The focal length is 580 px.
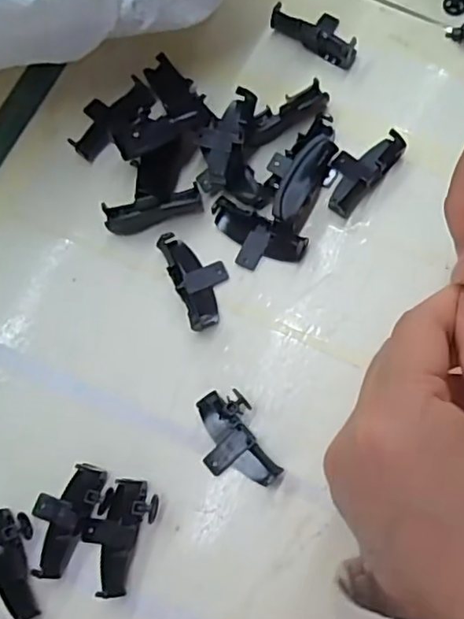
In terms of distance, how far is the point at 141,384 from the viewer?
0.813 feet

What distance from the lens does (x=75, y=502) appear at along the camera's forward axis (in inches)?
9.39

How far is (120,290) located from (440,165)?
0.491 ft

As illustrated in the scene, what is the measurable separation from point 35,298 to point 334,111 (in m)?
0.155

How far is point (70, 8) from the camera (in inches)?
8.62

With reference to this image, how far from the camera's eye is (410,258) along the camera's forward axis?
0.241 m

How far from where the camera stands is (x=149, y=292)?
257mm

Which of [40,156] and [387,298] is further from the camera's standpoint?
[40,156]

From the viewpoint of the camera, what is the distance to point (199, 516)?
23.0 centimetres

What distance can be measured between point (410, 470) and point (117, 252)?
0.167m

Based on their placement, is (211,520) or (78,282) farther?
(78,282)

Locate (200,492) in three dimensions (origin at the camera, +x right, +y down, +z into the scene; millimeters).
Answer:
(-10, 72, 232)

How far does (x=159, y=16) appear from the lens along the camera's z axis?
236 mm

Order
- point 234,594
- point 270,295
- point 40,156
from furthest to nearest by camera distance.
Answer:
point 40,156
point 270,295
point 234,594

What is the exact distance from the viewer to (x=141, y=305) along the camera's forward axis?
25.7 cm

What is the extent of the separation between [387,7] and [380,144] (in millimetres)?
74

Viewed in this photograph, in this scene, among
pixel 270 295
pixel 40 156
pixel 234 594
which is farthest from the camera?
pixel 40 156

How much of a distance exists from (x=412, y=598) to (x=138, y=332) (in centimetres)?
15.4

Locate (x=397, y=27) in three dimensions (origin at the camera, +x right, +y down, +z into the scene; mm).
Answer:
(80, -134, 271)

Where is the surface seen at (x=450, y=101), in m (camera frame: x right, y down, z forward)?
(0.101, -0.095, 0.257)

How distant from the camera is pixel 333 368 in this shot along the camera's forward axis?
236 millimetres

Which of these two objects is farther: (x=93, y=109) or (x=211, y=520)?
(x=93, y=109)

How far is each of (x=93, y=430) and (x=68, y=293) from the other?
2.35 inches
